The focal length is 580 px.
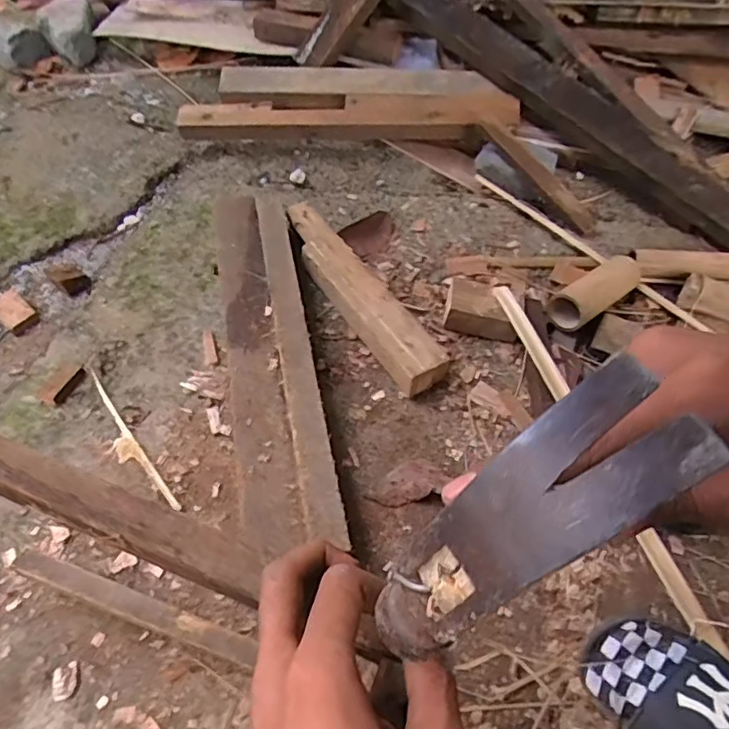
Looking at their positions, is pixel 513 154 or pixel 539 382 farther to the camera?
pixel 513 154

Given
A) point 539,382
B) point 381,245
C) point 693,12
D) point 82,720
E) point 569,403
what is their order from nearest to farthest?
point 569,403 → point 82,720 → point 539,382 → point 381,245 → point 693,12

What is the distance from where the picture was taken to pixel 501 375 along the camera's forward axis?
73.8cm

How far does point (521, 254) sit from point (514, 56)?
33.3cm

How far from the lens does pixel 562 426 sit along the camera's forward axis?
15.1cm

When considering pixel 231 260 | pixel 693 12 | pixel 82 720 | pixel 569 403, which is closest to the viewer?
pixel 569 403

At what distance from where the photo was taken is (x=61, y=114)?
1.076 m

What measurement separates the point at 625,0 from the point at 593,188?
0.324 meters

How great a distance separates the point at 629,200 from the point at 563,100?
0.642ft

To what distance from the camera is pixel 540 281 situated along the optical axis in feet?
2.697

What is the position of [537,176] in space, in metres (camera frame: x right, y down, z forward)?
(0.268, -0.291, 0.900)

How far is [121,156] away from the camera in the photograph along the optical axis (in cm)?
100.4

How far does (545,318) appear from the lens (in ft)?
2.573

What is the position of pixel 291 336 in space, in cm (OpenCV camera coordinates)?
(-8.6, -3.3, 68.6)

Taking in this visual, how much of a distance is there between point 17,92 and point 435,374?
3.252 ft

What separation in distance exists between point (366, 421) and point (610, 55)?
87.8 centimetres

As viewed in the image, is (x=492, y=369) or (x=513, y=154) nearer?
(x=492, y=369)

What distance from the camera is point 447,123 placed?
3.096ft

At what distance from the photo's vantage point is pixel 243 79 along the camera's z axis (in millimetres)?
976

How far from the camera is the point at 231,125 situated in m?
0.966

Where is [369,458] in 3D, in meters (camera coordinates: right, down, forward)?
(0.005, 0.107, 0.658)

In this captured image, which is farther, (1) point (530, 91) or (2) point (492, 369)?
(1) point (530, 91)

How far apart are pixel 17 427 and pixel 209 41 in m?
0.828
